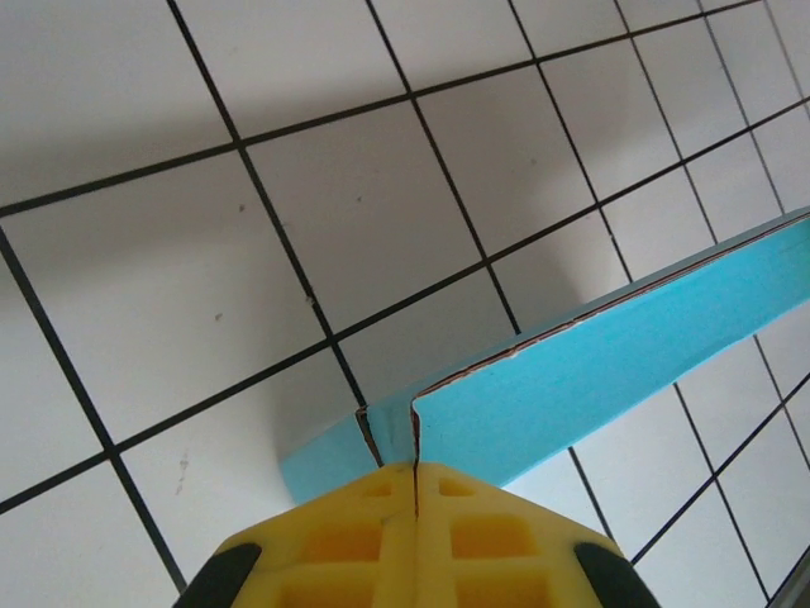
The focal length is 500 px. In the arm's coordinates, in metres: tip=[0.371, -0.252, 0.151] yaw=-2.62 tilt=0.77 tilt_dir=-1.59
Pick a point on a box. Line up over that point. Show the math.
Box: at (608, 367)
Where the gripper would land: (263, 438)
Offset right in the picture ≈ 0.079 m
Offset up in the picture ≈ 0.026 m
Picture right, in the arm's axes = (cos(yaw), sin(yaw)) = (cos(-2.62), sin(-2.62)) = (-0.867, -0.498)
Picture up, in the arm's axes = (-sin(yaw), cos(yaw)) = (0.498, -0.867)
Move = offset right * picture right + offset up * picture up = 0.079 * (-0.867, -0.498) + 0.026 * (0.498, -0.867) = (-0.056, -0.062) m
Target = tip + move = (0.371, -0.252) + (-0.056, -0.062) = (0.315, -0.314) m
Length of the move = sqrt((-0.056)^2 + (-0.062)^2) = 0.084 m
Lined up already (within 0.02 m)? 0.084 >= 0.02, so no
